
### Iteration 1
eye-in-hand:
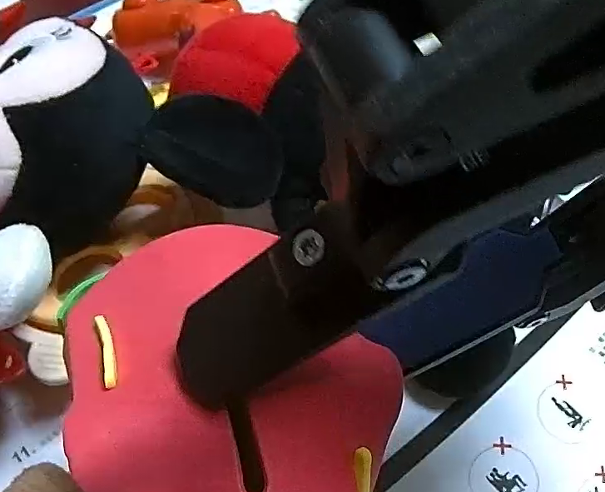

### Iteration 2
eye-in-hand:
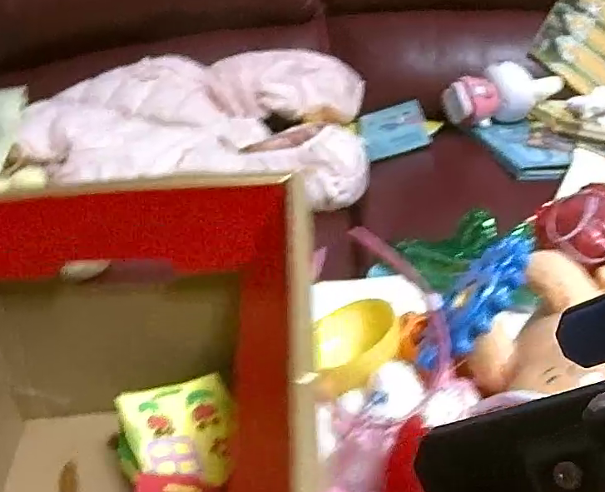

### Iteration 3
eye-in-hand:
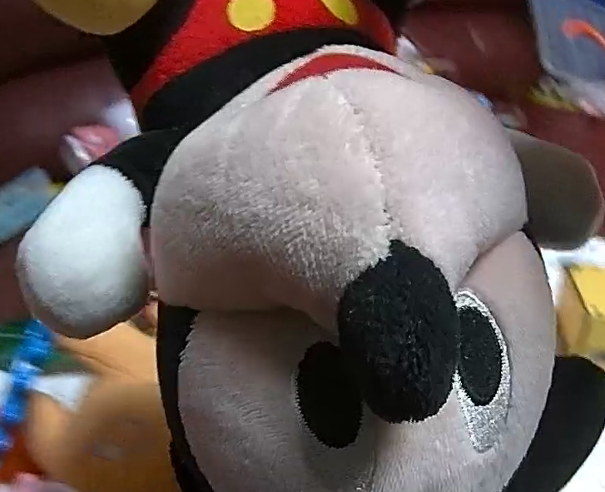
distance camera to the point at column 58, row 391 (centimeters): 34.7
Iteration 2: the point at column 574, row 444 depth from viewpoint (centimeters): 9.0
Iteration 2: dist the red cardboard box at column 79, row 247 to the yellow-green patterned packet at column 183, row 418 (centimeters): 13.9
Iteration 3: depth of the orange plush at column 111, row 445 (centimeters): 28.0
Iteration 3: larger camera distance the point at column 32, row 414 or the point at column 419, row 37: point at column 419, row 37
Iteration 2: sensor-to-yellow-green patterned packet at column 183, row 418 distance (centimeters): 41.8
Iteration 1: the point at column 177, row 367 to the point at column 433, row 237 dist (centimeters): 6.2
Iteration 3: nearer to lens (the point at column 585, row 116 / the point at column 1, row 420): point at column 1, row 420
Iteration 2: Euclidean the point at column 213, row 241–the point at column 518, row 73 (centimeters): 77.5
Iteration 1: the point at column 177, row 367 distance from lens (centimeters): 11.3
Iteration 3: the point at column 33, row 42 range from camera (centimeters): 101.2
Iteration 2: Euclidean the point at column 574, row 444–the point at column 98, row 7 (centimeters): 119.8
